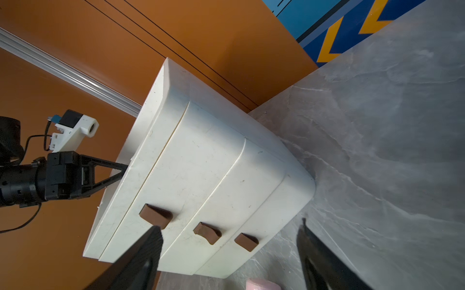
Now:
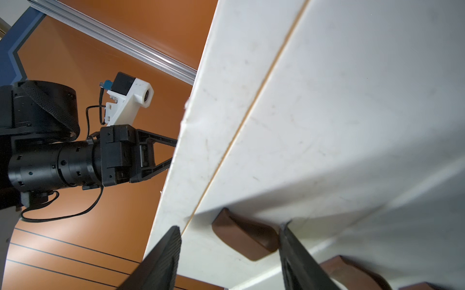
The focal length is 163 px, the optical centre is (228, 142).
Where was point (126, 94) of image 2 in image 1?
[73, 127]
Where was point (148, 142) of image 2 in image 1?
[90, 165]
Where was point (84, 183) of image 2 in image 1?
[22, 201]
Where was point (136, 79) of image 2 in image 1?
[84, 115]
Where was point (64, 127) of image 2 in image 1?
[8, 154]
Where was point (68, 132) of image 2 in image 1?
[9, 157]
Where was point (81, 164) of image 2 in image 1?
[23, 184]
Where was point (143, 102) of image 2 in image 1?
[88, 133]
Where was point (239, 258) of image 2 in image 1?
hidden
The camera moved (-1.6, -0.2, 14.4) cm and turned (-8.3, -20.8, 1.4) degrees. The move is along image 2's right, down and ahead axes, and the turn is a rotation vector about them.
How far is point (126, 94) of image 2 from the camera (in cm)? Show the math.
Match in image 1: (73, 127)
Lens distortion: small
With the camera's turn undone = (73, 127) rotated by (8.3, 20.8, -1.4) degrees = (157, 111)
Parallax in x = 157 - 126 = 31 px
Pixels from centre = 157 - 228 = -71 px
Depth = (focal length * move right - pixels from centre * move ahead) / parallax = (163 * (-1.6) - (-71) * 14.4) / 31 = (-260.8 - (-1022.4)) / 31 = 761.6 / 31 = 24.6 cm
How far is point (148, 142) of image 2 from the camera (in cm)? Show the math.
Match in image 1: (90, 165)
Lens distortion: small
With the camera's turn undone = (90, 165) rotated by (8.3, 20.8, -1.4) degrees = (171, 141)
Parallax in x = 171 - 148 = 23 px
Pixels from centre = 171 - 228 = -57 px
Depth = (focal length * move right - pixels from centre * move ahead) / parallax = (163 * (-1.6) - (-57) * 14.4) / 23 = (-260.8 - (-820.8)) / 23 = 560 / 23 = 24.3 cm
